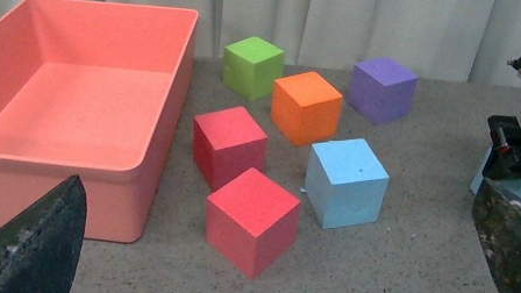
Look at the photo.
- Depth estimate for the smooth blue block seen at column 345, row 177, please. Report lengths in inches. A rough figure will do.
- 17 in
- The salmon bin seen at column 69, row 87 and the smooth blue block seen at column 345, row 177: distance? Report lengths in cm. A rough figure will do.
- 40 cm
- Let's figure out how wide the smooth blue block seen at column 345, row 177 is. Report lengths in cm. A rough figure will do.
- 9 cm
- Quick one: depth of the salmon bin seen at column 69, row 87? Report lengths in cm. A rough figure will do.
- 64 cm
